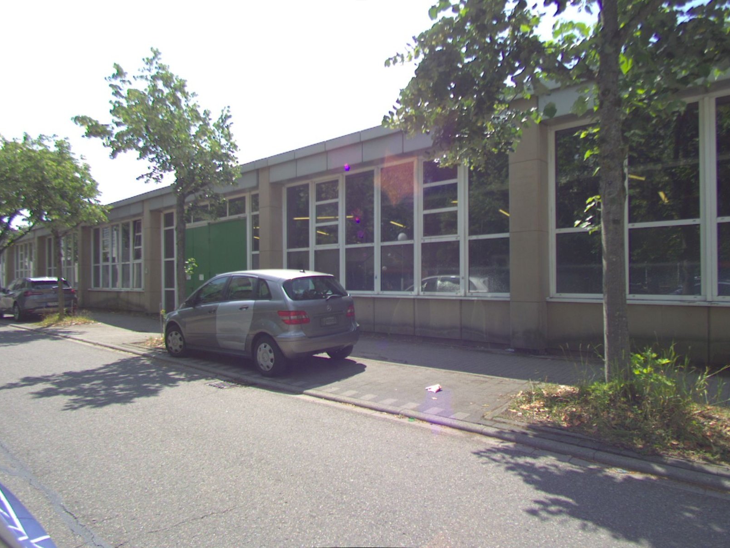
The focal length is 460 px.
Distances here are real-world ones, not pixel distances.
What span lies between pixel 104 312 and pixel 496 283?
19.5 meters

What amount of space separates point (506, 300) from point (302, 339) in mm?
4169

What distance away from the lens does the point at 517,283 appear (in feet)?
32.4

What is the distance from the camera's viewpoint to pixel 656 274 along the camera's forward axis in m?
7.41

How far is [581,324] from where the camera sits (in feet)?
25.9

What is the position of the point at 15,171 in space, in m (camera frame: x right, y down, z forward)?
(-11.63, -3.32, 15.12)

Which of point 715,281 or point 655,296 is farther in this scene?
point 655,296

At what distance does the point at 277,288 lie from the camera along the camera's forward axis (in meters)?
6.97

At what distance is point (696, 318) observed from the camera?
6841 millimetres

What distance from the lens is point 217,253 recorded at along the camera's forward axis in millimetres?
15663

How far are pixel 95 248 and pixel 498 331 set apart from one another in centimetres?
2225

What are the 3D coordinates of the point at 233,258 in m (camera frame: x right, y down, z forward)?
(-4.32, -0.48, 15.00)

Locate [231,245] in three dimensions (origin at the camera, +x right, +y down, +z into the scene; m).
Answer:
(-4.42, -0.94, 15.06)

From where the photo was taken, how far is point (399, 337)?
1042 cm

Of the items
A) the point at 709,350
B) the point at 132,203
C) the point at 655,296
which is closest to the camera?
the point at 709,350

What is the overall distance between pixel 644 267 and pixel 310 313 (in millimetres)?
5539

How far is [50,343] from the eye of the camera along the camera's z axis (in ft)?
38.1

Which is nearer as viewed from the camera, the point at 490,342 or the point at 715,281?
the point at 715,281

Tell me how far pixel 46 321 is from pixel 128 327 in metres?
5.08

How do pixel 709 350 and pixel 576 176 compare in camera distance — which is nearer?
pixel 709 350

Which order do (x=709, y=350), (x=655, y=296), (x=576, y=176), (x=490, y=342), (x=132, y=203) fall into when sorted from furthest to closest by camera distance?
1. (x=132, y=203)
2. (x=576, y=176)
3. (x=490, y=342)
4. (x=655, y=296)
5. (x=709, y=350)

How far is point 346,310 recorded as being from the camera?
7476 millimetres

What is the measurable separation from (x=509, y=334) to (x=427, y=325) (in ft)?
6.07
